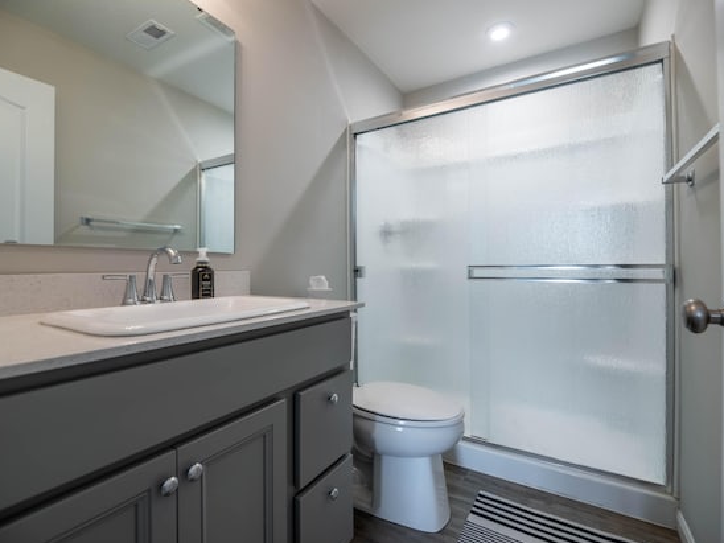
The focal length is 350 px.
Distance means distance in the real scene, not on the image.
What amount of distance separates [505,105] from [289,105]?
3.46 ft

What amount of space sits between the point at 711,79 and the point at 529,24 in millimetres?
1257

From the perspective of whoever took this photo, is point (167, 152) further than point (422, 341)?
No

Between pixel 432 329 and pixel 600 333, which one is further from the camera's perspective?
pixel 432 329

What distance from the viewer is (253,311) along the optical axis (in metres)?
0.85

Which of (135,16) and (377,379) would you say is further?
(377,379)

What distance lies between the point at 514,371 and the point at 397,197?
1119 millimetres

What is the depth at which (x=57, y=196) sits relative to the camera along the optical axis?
900 millimetres

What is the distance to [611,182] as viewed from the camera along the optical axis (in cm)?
154

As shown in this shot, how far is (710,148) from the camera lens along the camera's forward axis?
103cm

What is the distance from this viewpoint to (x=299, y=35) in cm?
175

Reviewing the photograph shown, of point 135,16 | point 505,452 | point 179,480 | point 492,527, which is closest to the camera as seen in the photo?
point 179,480

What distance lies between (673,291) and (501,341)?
68cm

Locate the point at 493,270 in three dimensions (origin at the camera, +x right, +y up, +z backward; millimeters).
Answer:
(652, 7, -1776)

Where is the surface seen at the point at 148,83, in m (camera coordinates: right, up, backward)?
(-0.70, 0.62, -1.12)

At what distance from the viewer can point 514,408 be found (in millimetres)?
1734

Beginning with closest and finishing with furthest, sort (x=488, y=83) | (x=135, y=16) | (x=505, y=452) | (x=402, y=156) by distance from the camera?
(x=135, y=16) → (x=505, y=452) → (x=402, y=156) → (x=488, y=83)

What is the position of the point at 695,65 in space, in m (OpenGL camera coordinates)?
(1.08, 0.67, -1.18)

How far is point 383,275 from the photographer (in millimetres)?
2091

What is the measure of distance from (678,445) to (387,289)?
1377 millimetres

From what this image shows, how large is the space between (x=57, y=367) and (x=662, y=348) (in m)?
1.90

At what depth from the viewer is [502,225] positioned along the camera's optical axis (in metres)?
1.76

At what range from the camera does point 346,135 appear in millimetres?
2138
